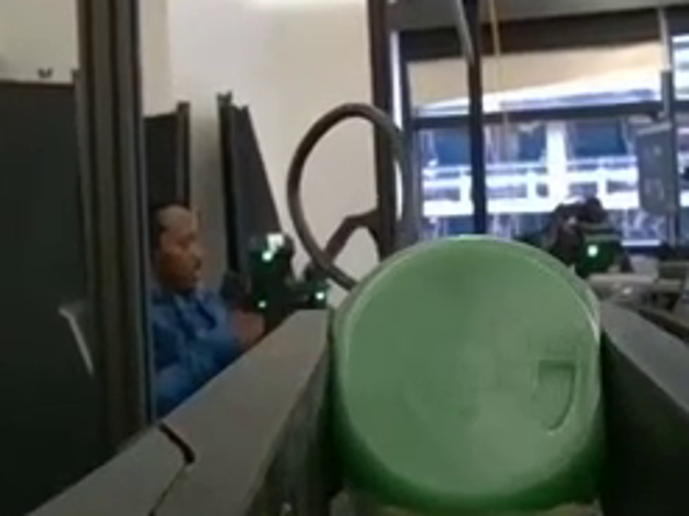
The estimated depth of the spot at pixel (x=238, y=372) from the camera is 3.5 inches.
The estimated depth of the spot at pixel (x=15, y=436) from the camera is 125.2 inches.
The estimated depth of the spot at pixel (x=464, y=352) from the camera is 3.8 inches.
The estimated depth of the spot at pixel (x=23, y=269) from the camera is 125.8 inches.
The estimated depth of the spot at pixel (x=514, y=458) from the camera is 3.6 inches.
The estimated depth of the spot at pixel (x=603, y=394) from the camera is 3.7 inches.
